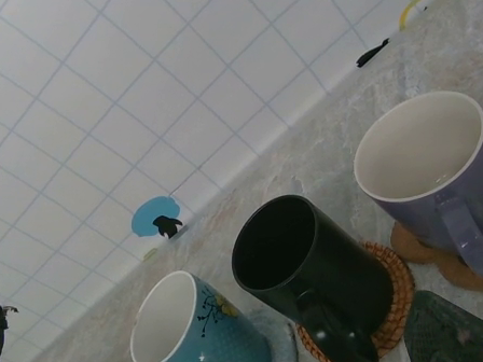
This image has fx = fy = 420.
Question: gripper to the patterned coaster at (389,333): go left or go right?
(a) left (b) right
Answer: (b)

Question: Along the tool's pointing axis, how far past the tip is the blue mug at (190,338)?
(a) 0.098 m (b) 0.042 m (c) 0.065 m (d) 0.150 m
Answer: (d)

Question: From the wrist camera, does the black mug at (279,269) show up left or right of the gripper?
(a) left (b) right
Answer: (b)

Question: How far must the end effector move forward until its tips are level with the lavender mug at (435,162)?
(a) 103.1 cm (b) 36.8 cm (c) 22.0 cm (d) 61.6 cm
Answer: (c)

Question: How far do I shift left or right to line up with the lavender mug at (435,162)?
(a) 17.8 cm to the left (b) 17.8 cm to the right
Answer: (b)

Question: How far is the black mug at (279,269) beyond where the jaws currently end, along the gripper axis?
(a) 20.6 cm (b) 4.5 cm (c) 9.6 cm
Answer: (a)

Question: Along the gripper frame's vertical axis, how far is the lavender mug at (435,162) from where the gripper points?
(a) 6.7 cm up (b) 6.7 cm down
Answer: (b)

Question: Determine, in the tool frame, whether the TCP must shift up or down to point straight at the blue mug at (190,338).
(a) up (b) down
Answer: (b)

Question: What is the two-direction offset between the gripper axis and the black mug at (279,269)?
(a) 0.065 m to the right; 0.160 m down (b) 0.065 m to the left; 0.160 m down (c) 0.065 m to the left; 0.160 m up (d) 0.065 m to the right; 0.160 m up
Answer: (a)

